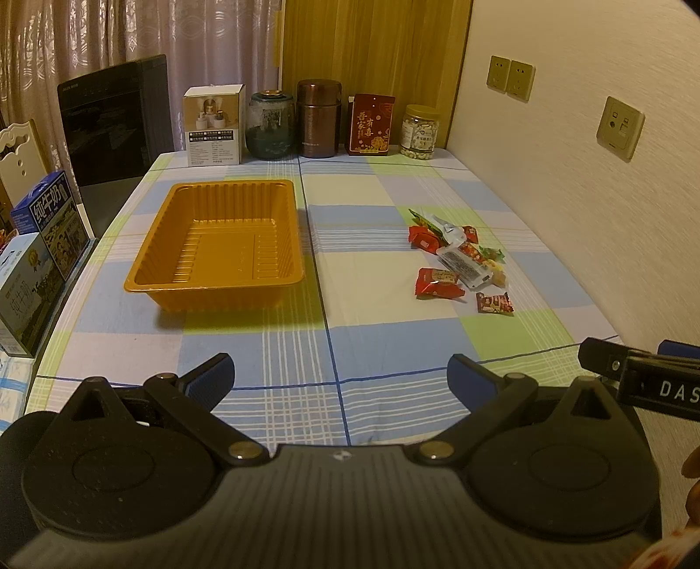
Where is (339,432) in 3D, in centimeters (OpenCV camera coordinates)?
(-0.1, 15.0, 29.0)

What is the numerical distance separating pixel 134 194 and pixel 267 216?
33.6cm

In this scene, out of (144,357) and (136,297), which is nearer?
(144,357)

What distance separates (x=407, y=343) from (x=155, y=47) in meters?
1.786

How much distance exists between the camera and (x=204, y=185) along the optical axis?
51.1 centimetres

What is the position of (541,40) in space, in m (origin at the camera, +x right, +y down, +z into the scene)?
(0.427, -0.500, 0.453)

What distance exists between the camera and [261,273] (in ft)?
1.486

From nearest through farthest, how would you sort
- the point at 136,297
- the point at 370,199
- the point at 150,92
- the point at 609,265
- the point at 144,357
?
1. the point at 144,357
2. the point at 136,297
3. the point at 609,265
4. the point at 370,199
5. the point at 150,92

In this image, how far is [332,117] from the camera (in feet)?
2.423

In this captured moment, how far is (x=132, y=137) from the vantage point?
0.780m

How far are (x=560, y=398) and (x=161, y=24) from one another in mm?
1892

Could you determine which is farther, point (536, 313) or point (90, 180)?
point (90, 180)

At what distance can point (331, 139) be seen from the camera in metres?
0.777

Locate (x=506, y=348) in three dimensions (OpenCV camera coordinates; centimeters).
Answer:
(21.5, 9.3, 37.7)

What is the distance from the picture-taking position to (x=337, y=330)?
389 mm

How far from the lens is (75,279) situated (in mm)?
780

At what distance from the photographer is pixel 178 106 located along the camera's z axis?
137.7 cm

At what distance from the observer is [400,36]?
68.9cm

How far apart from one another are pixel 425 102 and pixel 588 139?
0.525 meters

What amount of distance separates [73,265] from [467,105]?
1.291m

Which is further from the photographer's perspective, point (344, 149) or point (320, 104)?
point (344, 149)

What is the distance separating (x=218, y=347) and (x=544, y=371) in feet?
1.326

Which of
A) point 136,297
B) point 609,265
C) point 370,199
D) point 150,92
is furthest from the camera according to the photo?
point 150,92
